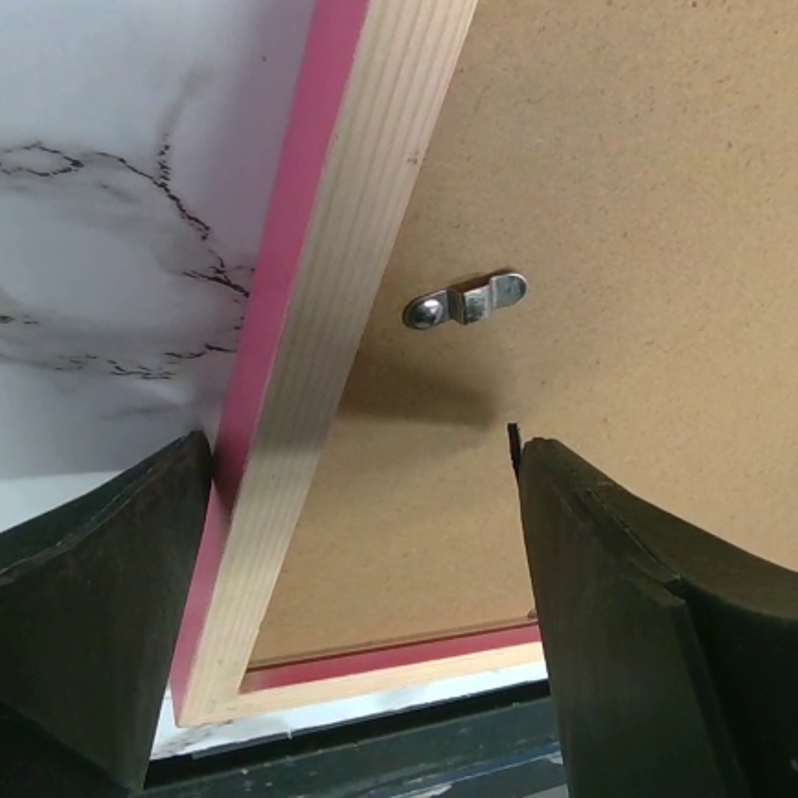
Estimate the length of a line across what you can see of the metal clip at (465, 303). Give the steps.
Physical size: about 2.5 cm
Endpoints: (403, 321), (526, 287)
Size in the image = sqrt((526 - 403)^2 + (321 - 287)^2) = 128 px
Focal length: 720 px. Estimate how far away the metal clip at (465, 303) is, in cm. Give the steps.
Depth = focal length * physical size / size in the image = 720 * 2.5 / 128 = 14.1 cm
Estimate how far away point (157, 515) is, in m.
0.113
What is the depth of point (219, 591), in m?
0.154
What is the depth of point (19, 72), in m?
0.095
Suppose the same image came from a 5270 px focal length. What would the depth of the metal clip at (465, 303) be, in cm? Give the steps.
Depth = focal length * physical size / size in the image = 5270 * 2.5 / 128 = 102.9 cm
